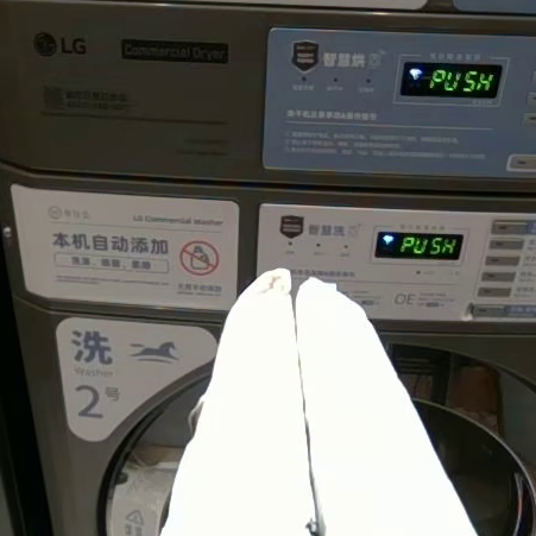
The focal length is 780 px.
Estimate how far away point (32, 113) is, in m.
0.59
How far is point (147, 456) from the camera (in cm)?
80.6
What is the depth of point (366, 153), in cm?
59.2
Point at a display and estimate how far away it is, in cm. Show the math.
Position in the image: (429, 81)
Edge pixels: (402, 78), (500, 81)
Apparent size = √((500 − 402)² + (81 − 78)²) = 98 px
Actual size ≈ 7.0 cm
Distance = focal length × actual size ÷ apparent size = 780 × 7.0 ÷ 98 = 55.7 cm
